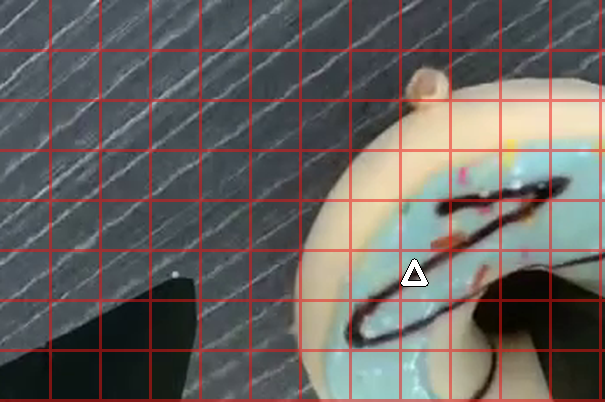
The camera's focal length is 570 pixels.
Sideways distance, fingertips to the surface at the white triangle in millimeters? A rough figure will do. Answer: 6 mm right
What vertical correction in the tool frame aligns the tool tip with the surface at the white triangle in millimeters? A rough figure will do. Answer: 14 mm up
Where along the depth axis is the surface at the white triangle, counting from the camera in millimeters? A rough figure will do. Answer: approximately 91 mm
